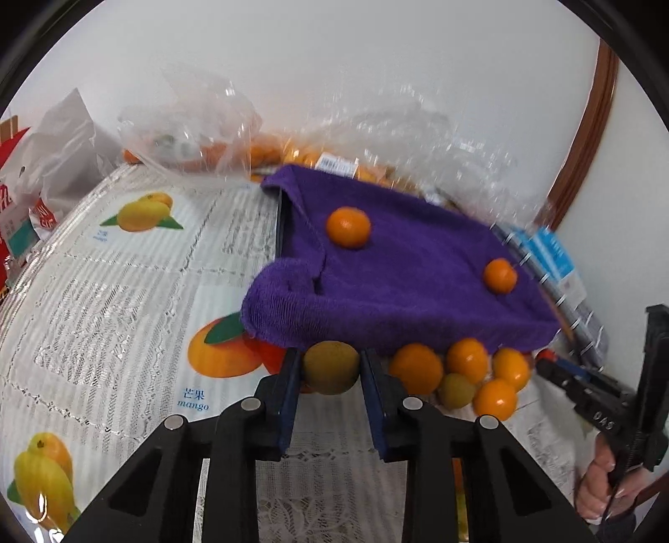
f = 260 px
excess range of pixel (147, 234) relative to pixel (356, 354) ... 0.06 m
pixel (305, 174) camera range ... 0.26 m
pixel (475, 294) camera distance ... 0.25 m
further back: pixel (391, 430) or pixel (455, 221) ... pixel (455, 221)
distance from camera to pixel (358, 318) ... 0.13 m
range pixel (305, 174) to pixel (475, 294) ... 0.23 m
